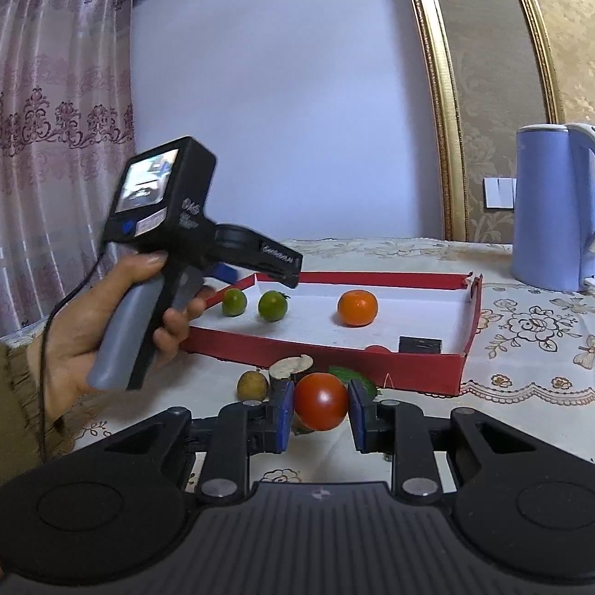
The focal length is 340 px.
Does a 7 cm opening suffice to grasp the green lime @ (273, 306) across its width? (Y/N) Y
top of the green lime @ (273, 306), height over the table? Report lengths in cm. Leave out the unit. 3.4
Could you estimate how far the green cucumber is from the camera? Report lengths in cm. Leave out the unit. 23.9
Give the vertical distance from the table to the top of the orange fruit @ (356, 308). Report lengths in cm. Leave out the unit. 3.4
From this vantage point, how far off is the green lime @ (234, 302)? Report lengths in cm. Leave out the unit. 43.3
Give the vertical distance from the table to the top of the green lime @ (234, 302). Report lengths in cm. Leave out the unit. 3.1
